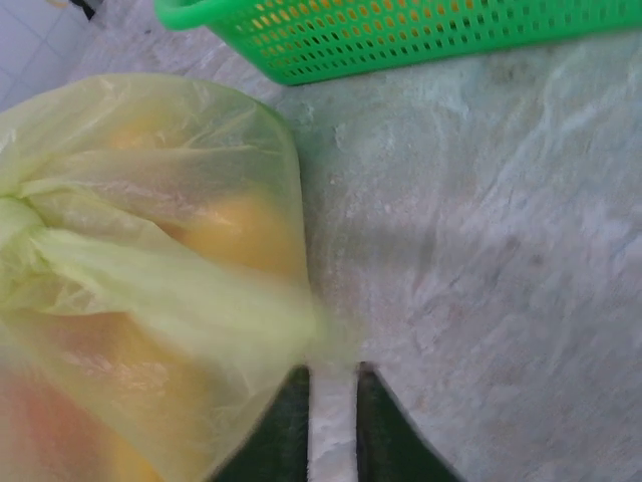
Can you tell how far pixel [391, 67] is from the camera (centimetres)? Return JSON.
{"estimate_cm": 27.1}

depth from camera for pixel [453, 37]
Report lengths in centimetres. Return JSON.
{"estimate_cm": 22.4}

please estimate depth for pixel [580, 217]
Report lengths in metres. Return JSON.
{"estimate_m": 0.172}

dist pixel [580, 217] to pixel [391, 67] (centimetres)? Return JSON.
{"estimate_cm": 16.2}

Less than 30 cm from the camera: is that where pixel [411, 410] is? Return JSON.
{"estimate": true}

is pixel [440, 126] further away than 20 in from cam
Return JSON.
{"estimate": false}

